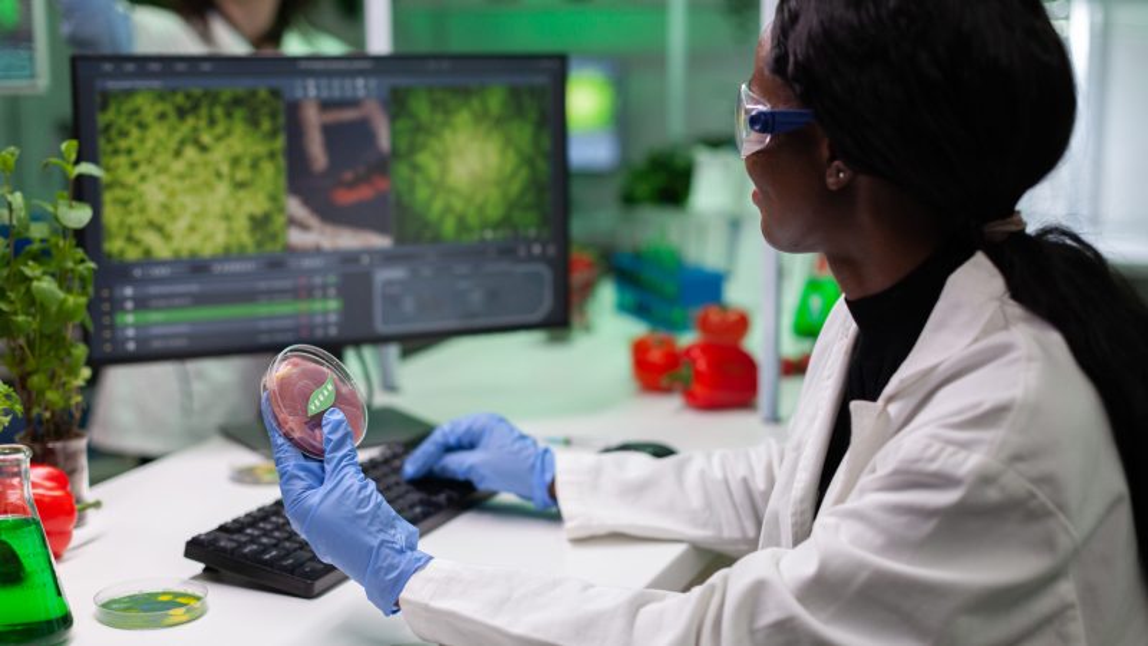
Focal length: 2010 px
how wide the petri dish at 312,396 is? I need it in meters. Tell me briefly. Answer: Best guess: 0.10 m.
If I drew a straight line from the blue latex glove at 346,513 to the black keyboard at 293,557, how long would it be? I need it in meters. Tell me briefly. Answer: Approximately 0.13 m.
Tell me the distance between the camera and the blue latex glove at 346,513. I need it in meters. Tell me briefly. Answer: 1.61 m or so.
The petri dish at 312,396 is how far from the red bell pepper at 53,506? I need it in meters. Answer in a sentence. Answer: The distance is about 0.27 m.
